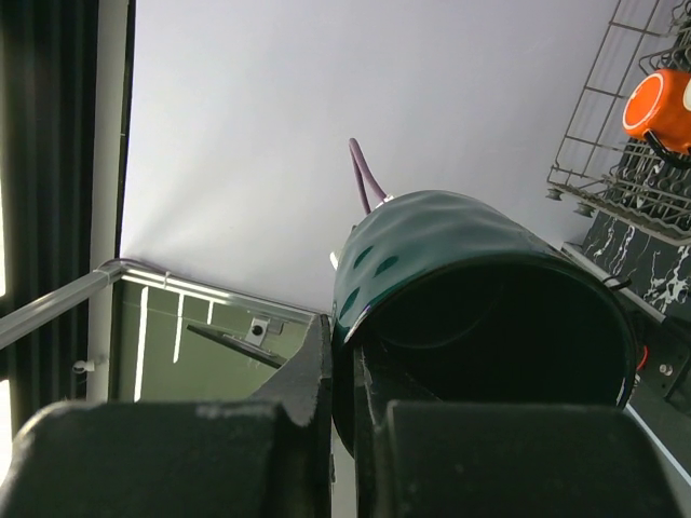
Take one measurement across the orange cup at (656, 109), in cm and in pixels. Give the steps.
Actual span: about 9.9 cm
Opposite edges: (656, 71), (656, 153)
Span in the image = 153 - 71 = 82 px
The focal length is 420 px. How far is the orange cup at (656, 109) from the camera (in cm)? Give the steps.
Distance from the camera = focal length * actual span / span in the image = 420 * 9.9 / 82 = 50.7 cm
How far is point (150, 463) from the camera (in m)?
0.03
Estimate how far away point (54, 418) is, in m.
0.03
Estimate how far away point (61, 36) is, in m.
2.02
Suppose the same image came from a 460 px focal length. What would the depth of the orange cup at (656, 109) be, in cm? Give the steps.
Distance from the camera = focal length * actual span / span in the image = 460 * 9.9 / 82 = 55.5 cm
